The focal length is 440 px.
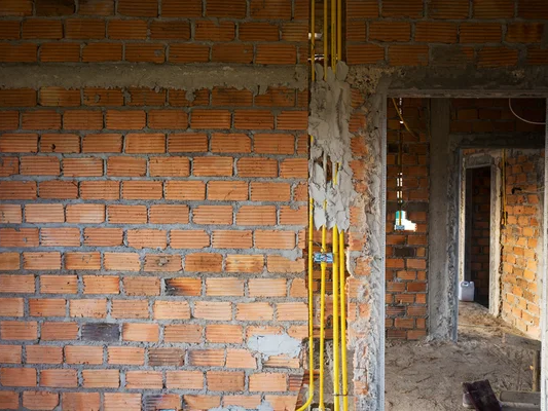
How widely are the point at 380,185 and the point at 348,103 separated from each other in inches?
16.2

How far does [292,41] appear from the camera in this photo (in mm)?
2022

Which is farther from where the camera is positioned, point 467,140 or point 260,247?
point 467,140

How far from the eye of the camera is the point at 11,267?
6.91ft

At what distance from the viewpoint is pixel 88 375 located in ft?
6.86

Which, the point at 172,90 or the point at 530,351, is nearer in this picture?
the point at 172,90

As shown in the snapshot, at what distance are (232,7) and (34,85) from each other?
1005mm

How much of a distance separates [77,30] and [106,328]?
1414mm

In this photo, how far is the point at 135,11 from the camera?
2.05m

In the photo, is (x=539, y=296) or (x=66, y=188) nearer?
(x=66, y=188)

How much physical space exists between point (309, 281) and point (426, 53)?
1188 millimetres

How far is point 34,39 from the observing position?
2.07 m

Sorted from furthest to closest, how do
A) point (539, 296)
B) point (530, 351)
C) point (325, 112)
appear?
1. point (539, 296)
2. point (530, 351)
3. point (325, 112)

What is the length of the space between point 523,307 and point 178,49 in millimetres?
4447

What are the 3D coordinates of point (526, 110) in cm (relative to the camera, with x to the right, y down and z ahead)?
(218, -82, 371)

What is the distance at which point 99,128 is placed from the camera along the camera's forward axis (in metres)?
2.07

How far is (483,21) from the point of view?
2.00m

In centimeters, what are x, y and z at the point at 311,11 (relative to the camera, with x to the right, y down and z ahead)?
(17, -90, 203)

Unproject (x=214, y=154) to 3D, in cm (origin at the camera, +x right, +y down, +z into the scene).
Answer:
(-28, -24, 205)

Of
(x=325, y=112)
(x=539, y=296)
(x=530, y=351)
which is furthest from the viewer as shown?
(x=539, y=296)

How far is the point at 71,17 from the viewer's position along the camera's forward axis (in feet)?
6.77

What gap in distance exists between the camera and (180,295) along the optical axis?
207cm

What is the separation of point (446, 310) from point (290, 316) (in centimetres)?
233
